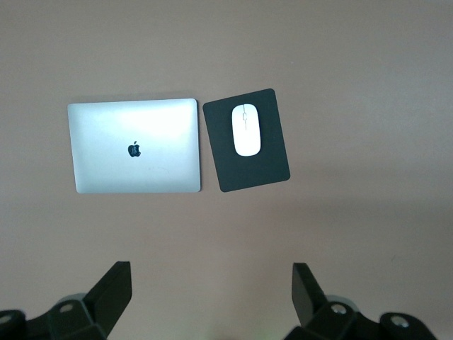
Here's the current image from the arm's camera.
Q: Is the white mouse or the silver laptop the larger object?
A: The silver laptop.
Q: Planning a pinch grasp on the silver laptop: how wide is it (cm)?
A: Roughly 20.9 cm.
Q: From this vantage point, how far off is the white mouse (cm)?
A: Roughly 59.0 cm.
Q: The white mouse — how wide is it in reality (cm)?
A: Roughly 5.7 cm.
